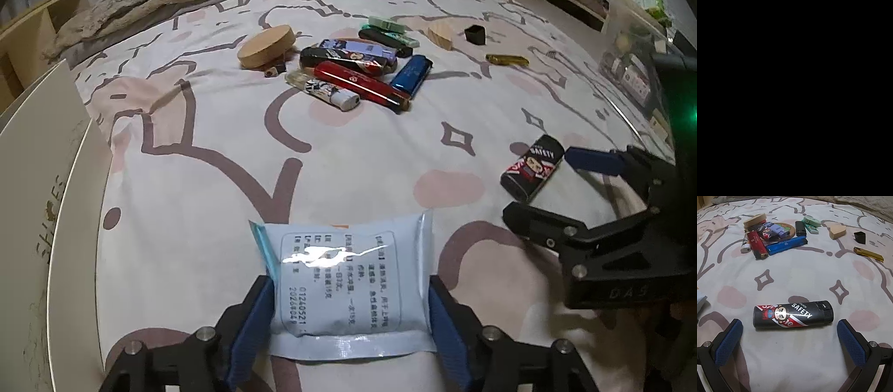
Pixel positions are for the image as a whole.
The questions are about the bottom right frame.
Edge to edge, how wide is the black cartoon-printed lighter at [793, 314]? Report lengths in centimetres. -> 2.4 cm.
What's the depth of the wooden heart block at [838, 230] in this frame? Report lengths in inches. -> 8.8 in.
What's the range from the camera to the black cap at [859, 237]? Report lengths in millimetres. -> 215 mm.
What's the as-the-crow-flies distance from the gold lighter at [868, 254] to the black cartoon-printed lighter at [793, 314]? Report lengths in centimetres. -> 20.4 cm.
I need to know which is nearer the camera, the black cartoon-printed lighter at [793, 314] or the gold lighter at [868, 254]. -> The black cartoon-printed lighter.
